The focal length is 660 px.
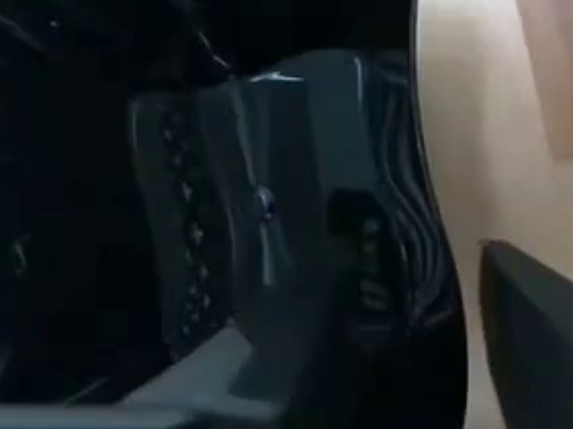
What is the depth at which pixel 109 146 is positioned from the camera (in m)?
0.13

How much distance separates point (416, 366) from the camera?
0.10m

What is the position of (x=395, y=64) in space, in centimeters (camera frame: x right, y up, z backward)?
(1.8, 2.5, -10.8)

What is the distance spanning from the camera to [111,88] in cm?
12.7

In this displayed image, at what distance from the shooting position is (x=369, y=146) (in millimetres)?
112

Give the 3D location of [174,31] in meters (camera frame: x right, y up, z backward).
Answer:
(-0.019, 0.032, -0.116)

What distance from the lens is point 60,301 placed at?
13.2 centimetres

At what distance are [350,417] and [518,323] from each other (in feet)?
0.10

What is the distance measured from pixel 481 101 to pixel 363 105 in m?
0.02

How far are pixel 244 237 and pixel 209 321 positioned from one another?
0.02 meters

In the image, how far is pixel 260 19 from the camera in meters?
0.11

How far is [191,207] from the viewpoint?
0.13 meters

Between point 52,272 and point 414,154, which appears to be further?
point 52,272

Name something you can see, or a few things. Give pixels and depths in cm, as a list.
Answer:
- glossy black wavy-edged mini plate (185, 176): 13.1 cm

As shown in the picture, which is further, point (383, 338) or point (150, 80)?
point (150, 80)

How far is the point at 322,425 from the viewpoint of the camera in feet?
0.28

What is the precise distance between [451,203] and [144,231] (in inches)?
2.36
